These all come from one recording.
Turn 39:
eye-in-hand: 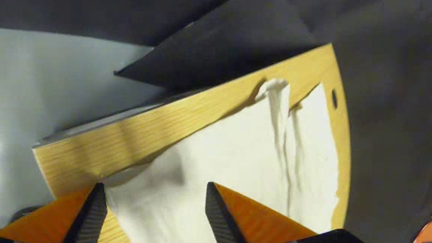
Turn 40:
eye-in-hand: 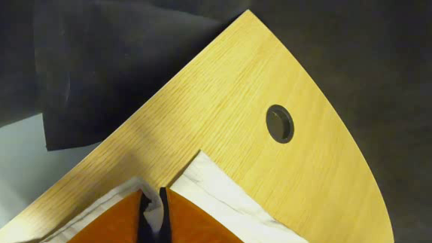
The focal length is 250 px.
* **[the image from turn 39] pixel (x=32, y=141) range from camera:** 71.3 centimeters
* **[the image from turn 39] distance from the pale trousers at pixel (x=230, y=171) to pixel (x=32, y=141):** 83.5 centimeters
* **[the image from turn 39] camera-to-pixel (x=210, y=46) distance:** 76.7 centimeters
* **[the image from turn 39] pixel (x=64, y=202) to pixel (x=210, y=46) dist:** 74.4 centimeters
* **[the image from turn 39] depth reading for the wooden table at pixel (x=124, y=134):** 16.5 centimeters
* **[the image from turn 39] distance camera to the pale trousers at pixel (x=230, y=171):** 24.8 centimeters
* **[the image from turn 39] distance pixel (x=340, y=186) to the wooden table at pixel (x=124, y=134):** 77.8 centimeters
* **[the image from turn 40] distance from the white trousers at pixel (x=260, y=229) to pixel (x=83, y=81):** 45.4 centimeters
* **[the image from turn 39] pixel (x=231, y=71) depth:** 91.7 centimeters
